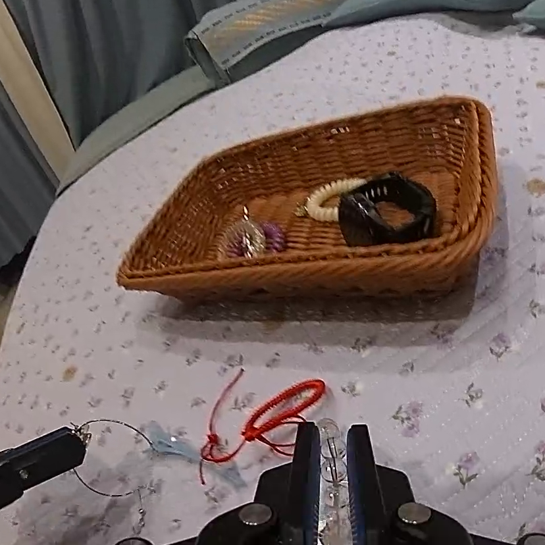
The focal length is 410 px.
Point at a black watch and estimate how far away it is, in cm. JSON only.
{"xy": [364, 227], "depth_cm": 23.6}
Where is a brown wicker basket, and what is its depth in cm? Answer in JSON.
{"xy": [440, 144], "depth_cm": 29.6}
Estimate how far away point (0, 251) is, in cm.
179.1
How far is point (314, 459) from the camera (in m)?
0.102
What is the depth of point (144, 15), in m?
1.519
